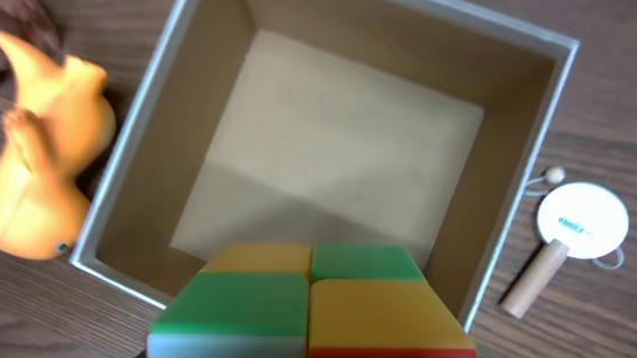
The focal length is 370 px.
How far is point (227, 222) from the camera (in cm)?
28.1
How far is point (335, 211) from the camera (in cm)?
27.5
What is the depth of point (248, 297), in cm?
7.2
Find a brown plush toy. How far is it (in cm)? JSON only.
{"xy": [7, 10], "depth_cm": 25.7}
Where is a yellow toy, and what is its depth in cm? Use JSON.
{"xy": [28, 204], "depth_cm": 23.3}
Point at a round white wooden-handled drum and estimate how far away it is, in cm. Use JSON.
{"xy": [581, 215], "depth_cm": 24.6}
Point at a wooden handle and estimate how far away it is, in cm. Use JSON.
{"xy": [551, 257], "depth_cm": 24.6}
